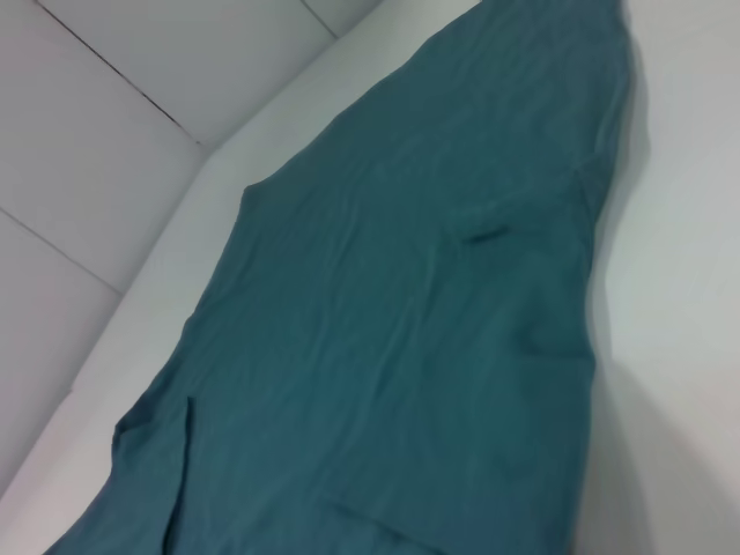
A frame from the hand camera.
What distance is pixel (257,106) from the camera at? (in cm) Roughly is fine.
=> 132 cm
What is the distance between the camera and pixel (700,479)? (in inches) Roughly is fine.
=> 10 in
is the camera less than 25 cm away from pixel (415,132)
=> nope
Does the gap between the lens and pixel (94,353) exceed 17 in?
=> yep
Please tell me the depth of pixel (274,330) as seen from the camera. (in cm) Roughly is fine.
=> 57 cm
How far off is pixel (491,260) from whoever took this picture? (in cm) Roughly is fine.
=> 39 cm
